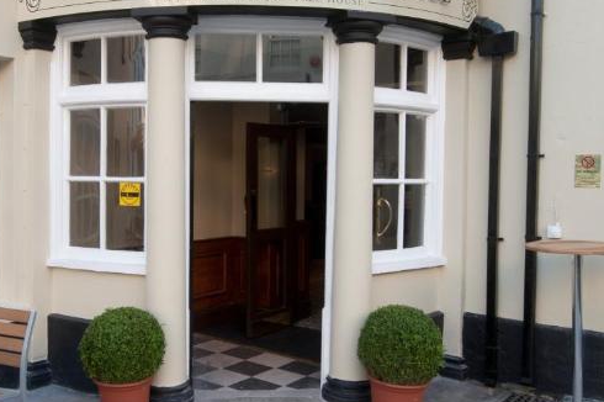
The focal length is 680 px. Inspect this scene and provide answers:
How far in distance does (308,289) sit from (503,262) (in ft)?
10.9

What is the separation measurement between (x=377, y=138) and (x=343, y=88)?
84 cm

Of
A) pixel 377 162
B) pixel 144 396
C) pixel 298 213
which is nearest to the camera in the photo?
pixel 144 396

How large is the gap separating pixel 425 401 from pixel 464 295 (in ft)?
3.51

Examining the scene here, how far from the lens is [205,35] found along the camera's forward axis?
5.64 meters

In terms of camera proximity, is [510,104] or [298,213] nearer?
[510,104]

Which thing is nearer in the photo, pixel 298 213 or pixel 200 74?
pixel 200 74

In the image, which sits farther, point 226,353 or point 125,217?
point 226,353

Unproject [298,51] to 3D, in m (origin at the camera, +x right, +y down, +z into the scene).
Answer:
(-0.03, -1.26, 5.67)

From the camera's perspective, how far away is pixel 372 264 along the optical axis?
5682mm

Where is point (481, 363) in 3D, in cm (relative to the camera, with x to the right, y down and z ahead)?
(158, 142, 614)

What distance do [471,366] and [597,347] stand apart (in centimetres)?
112

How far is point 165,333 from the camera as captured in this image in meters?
5.26

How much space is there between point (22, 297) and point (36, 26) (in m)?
2.30

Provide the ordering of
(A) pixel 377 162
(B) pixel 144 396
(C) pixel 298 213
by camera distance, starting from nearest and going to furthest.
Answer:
1. (B) pixel 144 396
2. (A) pixel 377 162
3. (C) pixel 298 213

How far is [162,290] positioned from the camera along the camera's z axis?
5.28 metres

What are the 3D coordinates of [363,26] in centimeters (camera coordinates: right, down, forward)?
(47, -135, 521)

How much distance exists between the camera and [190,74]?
543 centimetres

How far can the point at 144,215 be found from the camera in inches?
220

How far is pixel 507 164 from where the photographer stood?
5920mm

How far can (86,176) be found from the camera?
5838mm

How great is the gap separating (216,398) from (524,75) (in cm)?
372

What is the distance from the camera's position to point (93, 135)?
19.2 feet
